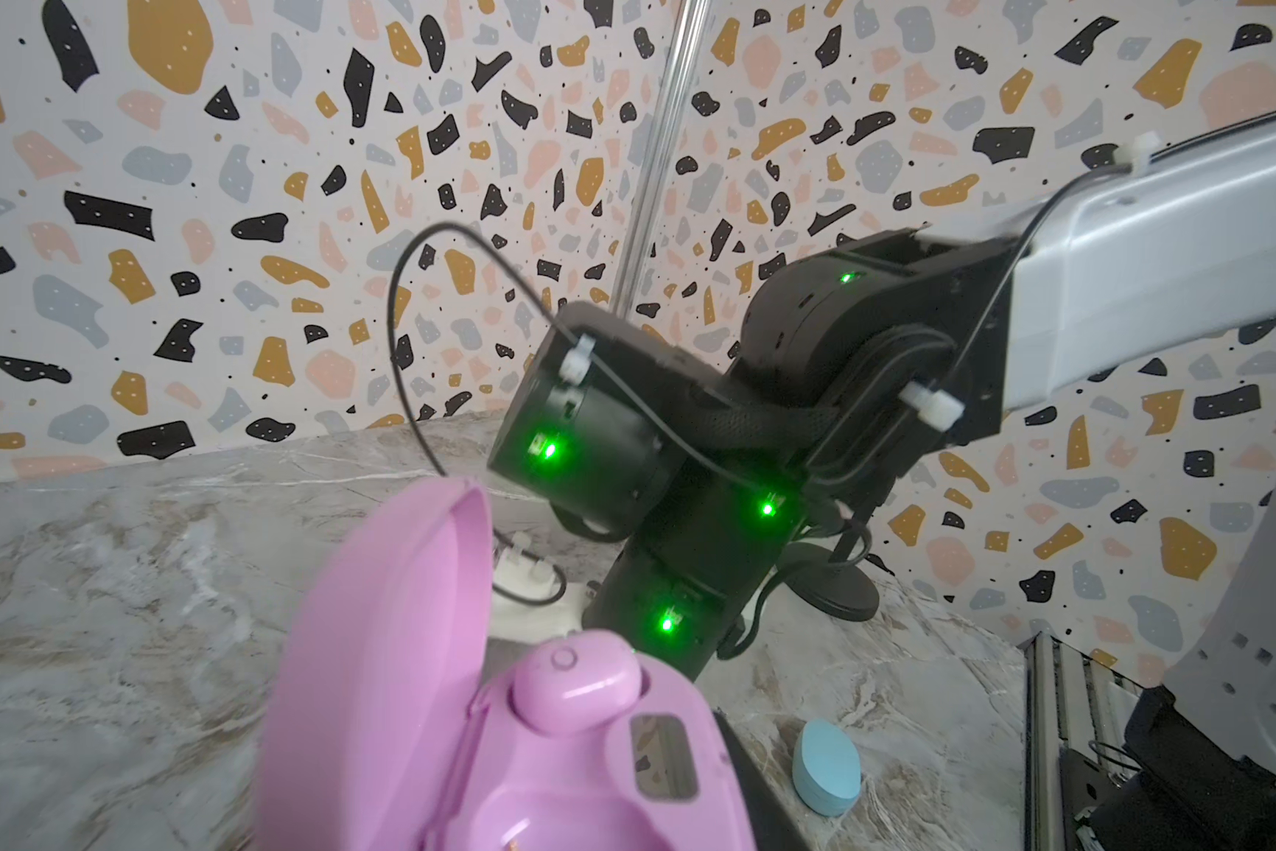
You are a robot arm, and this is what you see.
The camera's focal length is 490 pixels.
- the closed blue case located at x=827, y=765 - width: 5.0 centimeters.
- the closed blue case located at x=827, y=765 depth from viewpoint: 34.3 centimeters.
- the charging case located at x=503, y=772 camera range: 6.6 centimeters.
